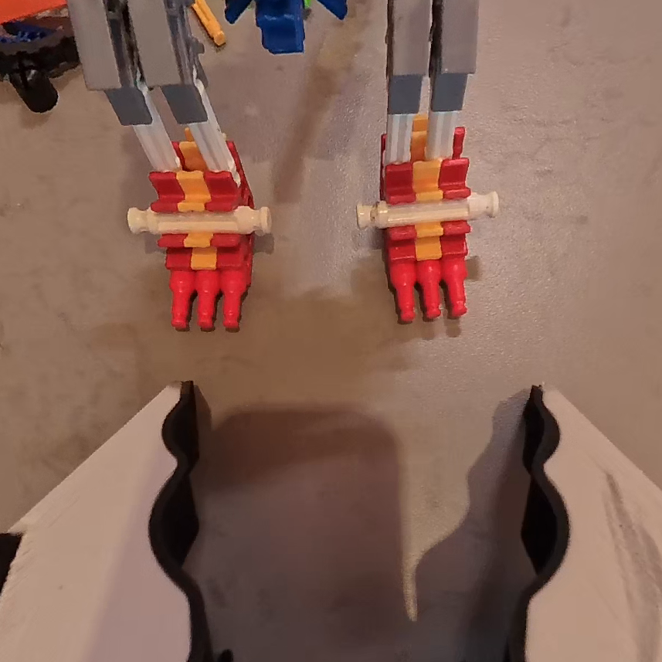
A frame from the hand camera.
1. Need depth of pixel (128, 464) from the camera.
(A) 104 mm
(B) 157 mm
A
2. I need the actual distance from pixel (171, 422) to pixel (128, 464), not the on-screen one.
(A) 17 mm
(B) 31 mm
A
3. What's the straight distance from pixel (388, 410) over to pixel (490, 348)?
(A) 46 mm
(B) 30 mm
B
4. Estimate depth: pixel (230, 275).
(A) 160 mm
(B) 256 mm
A
5. Tell me the distance between the camera and pixel (388, 410).
(A) 151 mm
(B) 289 mm
A
6. From where the camera stands, is pixel (490, 348) or pixel (171, 422) closer?
(A) pixel (490, 348)
(B) pixel (171, 422)
B
7. Need depth of pixel (378, 490) from the camera.
(A) 673 mm
(B) 311 mm
(C) 143 mm
C
8. Please report the distance between the lens and pixel (252, 459).
(A) 38 mm
(B) 149 mm
(C) 75 mm
B
